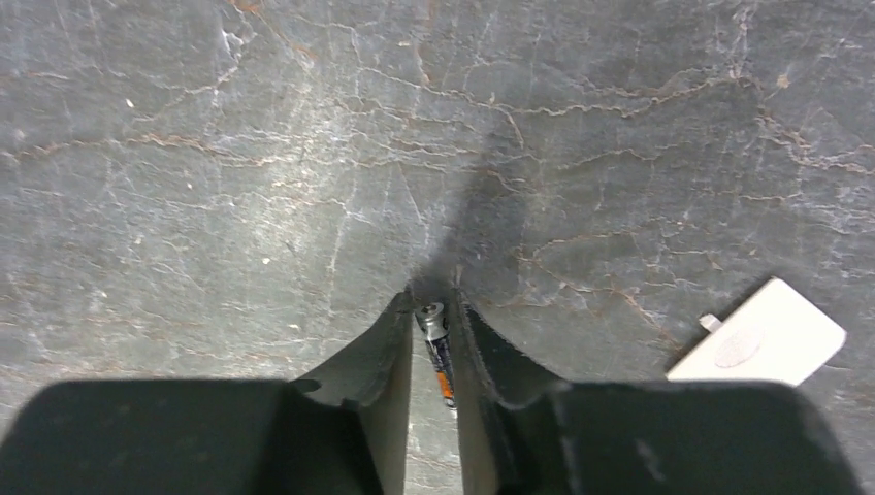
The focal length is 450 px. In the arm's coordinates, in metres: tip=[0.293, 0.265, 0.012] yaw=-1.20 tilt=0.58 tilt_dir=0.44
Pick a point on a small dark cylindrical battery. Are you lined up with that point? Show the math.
Small dark cylindrical battery: pixel (429, 314)
Going straight down, the gripper lands at: (431, 295)
Error right in the image ≈ 0.000 m
Error up in the image ≈ -0.006 m
Image right, in the arm's axes = (cos(yaw), sin(yaw)) = (cos(-1.20), sin(-1.20)) = (0.362, -0.932)
Image up, in the arm's axes = (-sin(yaw), cos(yaw)) = (0.932, 0.362)
Move = error right * image right + error up * image up = 0.000 * (0.362, -0.932) + (-0.006) * (0.932, 0.362) = (-0.006, -0.002) m
Goal = tip + move = (0.293, 0.265) + (-0.006, -0.002) = (0.287, 0.263) m
Length of the move = sqrt((-0.006)^2 + (-0.002)^2) = 0.006 m
Lined up (within 0.02 m)? 0.006 < 0.02, so yes
